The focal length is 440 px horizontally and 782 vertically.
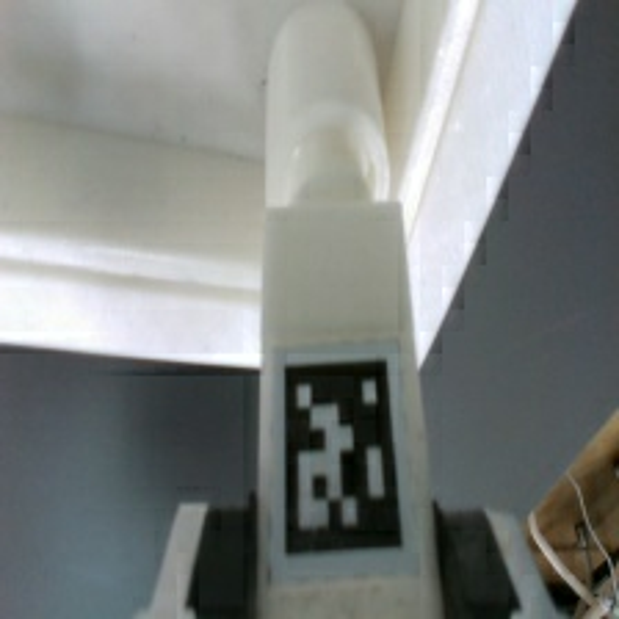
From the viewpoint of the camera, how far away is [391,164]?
12.1 cm

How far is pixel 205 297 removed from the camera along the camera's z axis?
12.9 cm

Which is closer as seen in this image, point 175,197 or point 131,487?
point 175,197

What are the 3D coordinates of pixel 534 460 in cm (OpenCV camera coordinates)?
(13.3, 5.3, 26.5)

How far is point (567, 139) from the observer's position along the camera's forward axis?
0.494 ft

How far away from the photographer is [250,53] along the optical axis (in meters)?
0.12

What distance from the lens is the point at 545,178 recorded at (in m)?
0.16

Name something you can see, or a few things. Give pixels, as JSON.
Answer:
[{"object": "leg", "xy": [338, 305]}]

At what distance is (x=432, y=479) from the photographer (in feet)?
0.87

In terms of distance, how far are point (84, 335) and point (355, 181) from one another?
0.09m

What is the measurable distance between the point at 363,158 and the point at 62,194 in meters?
0.08

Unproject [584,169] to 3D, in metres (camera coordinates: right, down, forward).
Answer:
(0.098, -0.027, 0.158)

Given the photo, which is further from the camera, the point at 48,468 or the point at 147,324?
the point at 48,468

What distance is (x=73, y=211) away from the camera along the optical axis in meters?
0.12

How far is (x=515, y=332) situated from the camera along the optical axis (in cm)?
20.2

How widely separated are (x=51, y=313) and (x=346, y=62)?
0.09 m

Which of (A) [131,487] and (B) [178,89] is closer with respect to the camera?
(B) [178,89]

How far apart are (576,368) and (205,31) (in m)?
0.20
